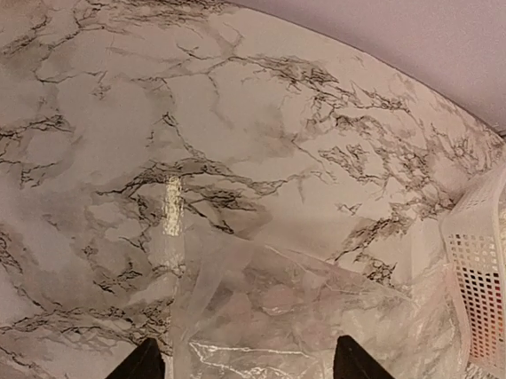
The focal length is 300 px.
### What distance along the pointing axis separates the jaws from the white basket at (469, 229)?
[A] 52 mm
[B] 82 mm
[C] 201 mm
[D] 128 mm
C

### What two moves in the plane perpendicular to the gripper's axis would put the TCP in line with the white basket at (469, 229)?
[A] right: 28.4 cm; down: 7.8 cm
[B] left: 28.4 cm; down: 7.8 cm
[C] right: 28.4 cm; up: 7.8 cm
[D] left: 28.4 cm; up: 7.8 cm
A

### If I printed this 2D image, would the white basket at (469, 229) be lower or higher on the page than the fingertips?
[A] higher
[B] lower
A

